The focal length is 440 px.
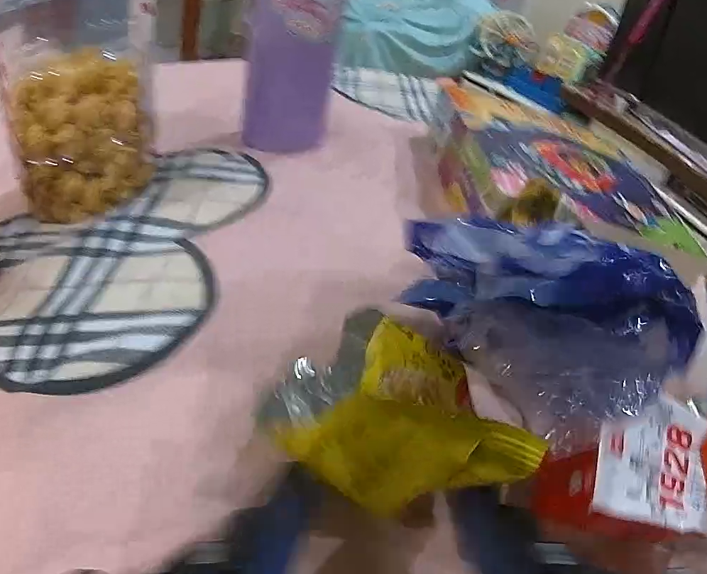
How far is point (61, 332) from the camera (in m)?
0.15

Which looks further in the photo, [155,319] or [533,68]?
[533,68]

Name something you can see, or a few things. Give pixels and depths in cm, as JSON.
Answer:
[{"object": "colourful toy box", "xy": [542, 163], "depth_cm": 24.3}, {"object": "crumpled yellow snack wrapper", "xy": [407, 440], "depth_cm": 8.7}, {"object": "pink tablecloth", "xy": [44, 462], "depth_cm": 10.6}, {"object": "scrunched blue plastic bag", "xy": [549, 284], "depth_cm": 8.4}, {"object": "purple tumbler", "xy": [293, 37], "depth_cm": 24.1}, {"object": "red-and-white carton", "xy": [649, 469], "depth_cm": 10.5}]

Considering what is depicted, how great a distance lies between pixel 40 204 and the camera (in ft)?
0.65

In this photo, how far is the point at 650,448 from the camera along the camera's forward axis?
0.352 ft

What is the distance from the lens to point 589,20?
1390 millimetres

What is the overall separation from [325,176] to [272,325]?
137 millimetres

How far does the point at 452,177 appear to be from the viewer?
0.28m

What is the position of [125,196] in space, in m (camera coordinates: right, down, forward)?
(-0.128, -0.055, 0.222)

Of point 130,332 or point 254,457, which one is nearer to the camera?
point 254,457

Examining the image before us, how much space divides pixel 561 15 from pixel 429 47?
648 mm

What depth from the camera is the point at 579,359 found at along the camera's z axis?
84 millimetres

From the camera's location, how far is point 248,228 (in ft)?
0.70

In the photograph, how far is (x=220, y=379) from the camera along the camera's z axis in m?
0.14

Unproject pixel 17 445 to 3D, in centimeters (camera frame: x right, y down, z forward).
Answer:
(-11.4, 4.6, 10.8)

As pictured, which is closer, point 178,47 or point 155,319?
point 155,319

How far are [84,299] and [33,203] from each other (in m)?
0.10

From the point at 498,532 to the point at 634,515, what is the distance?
0.06m
